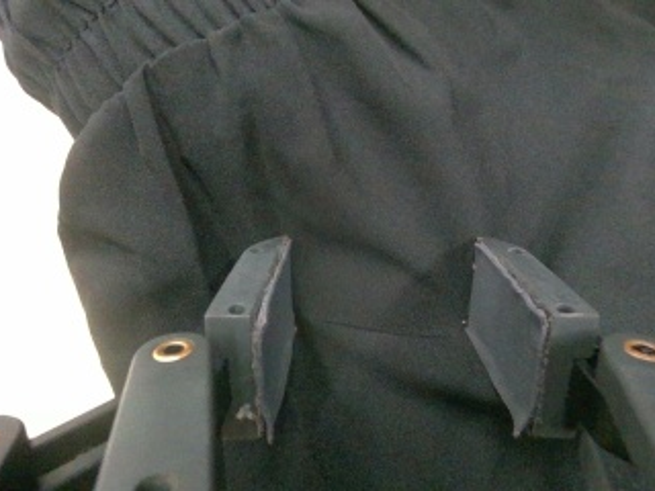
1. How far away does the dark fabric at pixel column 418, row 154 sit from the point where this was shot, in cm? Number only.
11.8
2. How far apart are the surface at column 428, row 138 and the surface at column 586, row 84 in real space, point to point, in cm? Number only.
6.8
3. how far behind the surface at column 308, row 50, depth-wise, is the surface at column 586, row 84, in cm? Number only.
2.1
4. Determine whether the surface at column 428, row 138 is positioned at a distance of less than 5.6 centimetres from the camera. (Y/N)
N
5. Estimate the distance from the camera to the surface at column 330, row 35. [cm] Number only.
12.0
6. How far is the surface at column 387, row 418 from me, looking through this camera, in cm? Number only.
10.3
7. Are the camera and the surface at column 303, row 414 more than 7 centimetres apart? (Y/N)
Y
